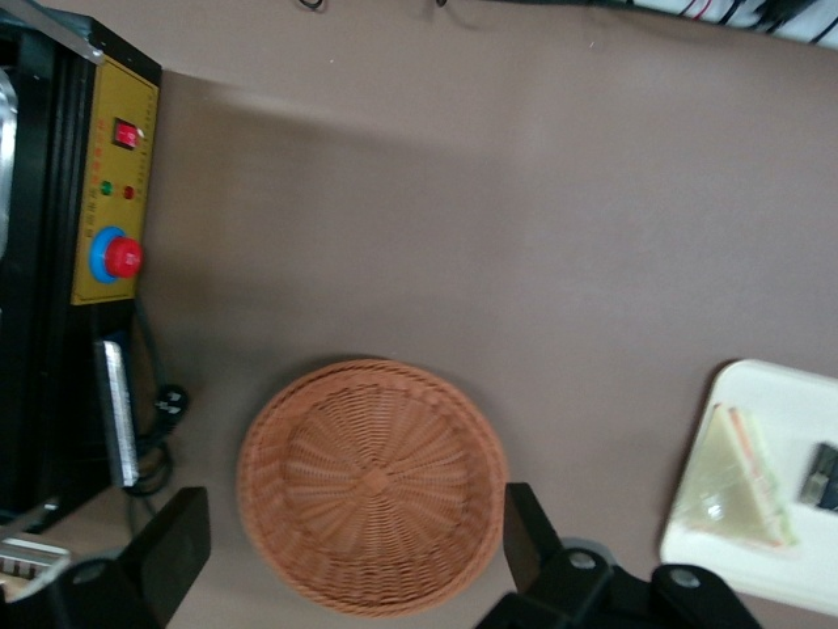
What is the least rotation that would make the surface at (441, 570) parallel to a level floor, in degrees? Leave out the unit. 46
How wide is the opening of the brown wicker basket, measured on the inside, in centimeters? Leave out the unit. 27.6
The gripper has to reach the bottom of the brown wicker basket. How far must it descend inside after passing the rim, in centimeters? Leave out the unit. 4.6
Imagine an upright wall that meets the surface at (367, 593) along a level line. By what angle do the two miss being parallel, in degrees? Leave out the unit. 43
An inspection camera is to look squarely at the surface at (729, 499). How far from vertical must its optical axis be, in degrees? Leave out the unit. 0
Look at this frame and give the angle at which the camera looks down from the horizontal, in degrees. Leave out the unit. 83
